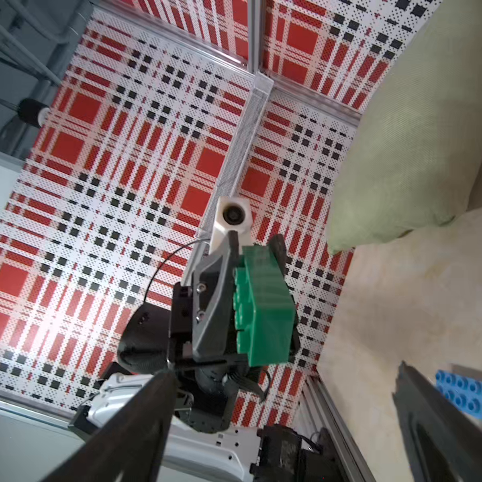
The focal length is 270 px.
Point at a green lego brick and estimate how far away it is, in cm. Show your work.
Location: (264, 305)
Opposite edges: (261, 246), (267, 364)
Size in the image = √((267 - 261)² + (364 - 246)²) = 118 px
Physical size ≈ 6.4 cm
Distance from the camera = focal length × physical size / size in the image = 270 × 6.4 / 118 = 14.6 cm
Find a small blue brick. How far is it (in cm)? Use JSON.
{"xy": [476, 397], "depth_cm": 26.9}
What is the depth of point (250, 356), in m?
0.14
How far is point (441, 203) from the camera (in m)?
0.31
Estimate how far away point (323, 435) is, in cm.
55.1
